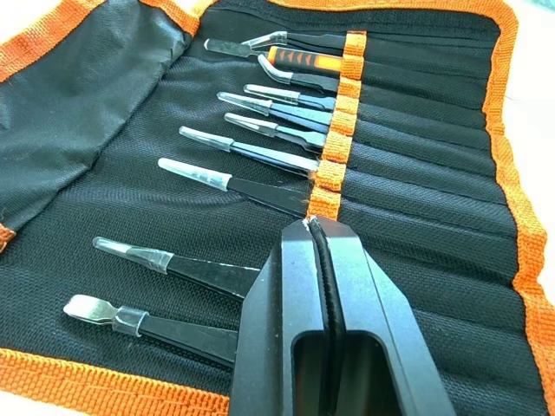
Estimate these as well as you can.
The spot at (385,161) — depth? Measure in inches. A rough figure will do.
Roughly 5 inches.

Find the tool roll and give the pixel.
(416,172)

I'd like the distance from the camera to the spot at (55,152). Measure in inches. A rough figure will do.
Approximately 5 inches.

